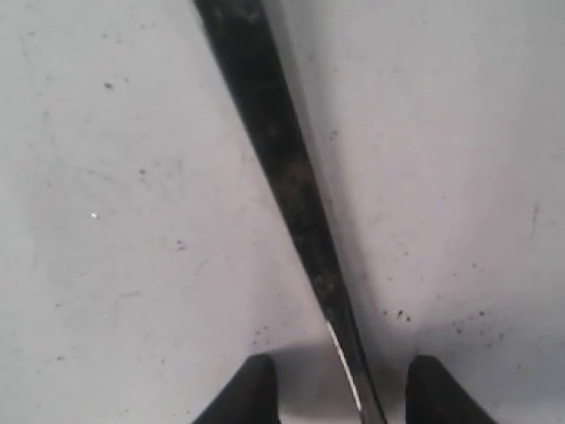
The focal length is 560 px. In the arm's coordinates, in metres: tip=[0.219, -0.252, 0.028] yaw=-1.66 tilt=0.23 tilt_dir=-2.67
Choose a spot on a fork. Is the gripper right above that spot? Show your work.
Fork: at (237, 25)
Where the gripper would land: (339, 384)
Offset right in the image ≈ -0.016 m
Offset up in the image ≈ 0.074 m
Image right, in the arm's axes = (cos(yaw), sin(yaw)) = (cos(-1.66), sin(-1.66)) = (-0.089, -0.996)
Image up, in the arm's axes = (-sin(yaw), cos(yaw)) = (0.996, -0.089)
Move = offset right · image right + offset up · image up = -0.016 · (-0.089, -0.996) + 0.074 · (0.996, -0.089) = (0.075, 0.009) m
New position = tip + move = (0.219, -0.252) + (0.075, 0.009) = (0.294, -0.243) m
Distance to move = √(0.075² + 0.009²) = 0.076 m
Lined up (within 0.02 m)? 0.076 ≥ 0.02, so no
